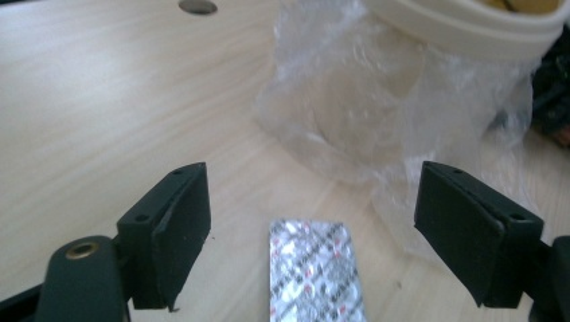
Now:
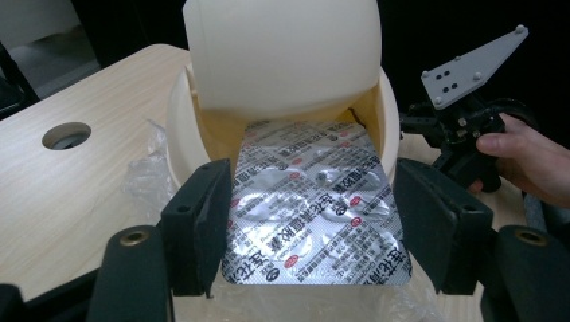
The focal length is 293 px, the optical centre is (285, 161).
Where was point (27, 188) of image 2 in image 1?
[168, 33]
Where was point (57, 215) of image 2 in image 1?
[193, 57]
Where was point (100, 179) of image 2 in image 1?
[226, 43]
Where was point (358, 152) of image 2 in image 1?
moved
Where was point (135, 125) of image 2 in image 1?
[254, 14]
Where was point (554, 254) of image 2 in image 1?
on the gripper
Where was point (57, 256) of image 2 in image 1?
[195, 83]
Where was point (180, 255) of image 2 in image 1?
on the gripper
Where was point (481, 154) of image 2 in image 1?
out of view
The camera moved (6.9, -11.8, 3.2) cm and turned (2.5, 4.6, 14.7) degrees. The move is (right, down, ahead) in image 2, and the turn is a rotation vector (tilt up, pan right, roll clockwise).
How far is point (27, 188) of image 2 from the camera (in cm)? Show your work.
Match in image 1: (168, 33)
Lens distortion: small
Without the rotation = (168, 33) rotated by (-2.5, -4.6, -14.7) degrees = (114, 80)
Shift in y = 80 - 188 = -108 px
Pixels from centre = 80 - 161 = -81 px
Depth = (focal length * move down - pixels from centre * move ahead) / shift = (293 * (-11.8) - (-81) * 3.2) / (-108) = (-3457.4 - (-259.2)) / (-108) = -3198.2 / (-108) = 29.6 cm
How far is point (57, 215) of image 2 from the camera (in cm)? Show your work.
Match in image 1: (193, 57)
Lens distortion: small
Without the rotation = (193, 57) rotated by (-2.5, -4.6, -14.7) degrees = (145, 98)
Shift in y = 98 - 215 = -117 px
Pixels from centre = 98 - 161 = -63 px
Depth = (focal length * move down - pixels from centre * move ahead) / shift = (293 * (-11.8) - (-63) * 3.2) / (-117) = (-3457.4 - (-201.6)) / (-117) = -3255.8 / (-117) = 27.8 cm
